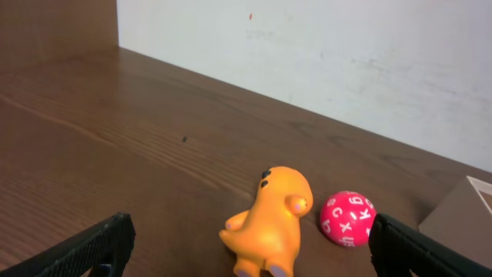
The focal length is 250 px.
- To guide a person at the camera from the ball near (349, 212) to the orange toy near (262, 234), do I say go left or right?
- Left.
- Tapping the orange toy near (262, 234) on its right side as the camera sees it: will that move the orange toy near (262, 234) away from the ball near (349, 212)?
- Yes.
